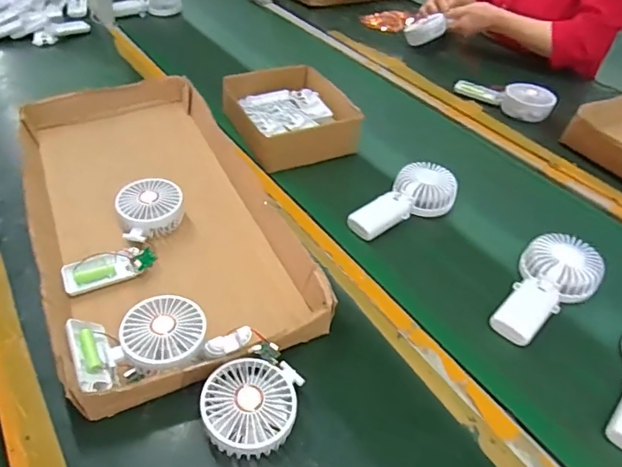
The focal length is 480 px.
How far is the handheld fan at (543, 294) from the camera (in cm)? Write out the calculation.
Endpoints: (582, 239), (512, 343)
Real span ≈ 14.9 cm
Apparent span = √((582 − 512)² + (343 − 239)²) = 125 px
Distance = focal length × real span / apparent span = 480 × 14.9 / 125 = 57.2 cm
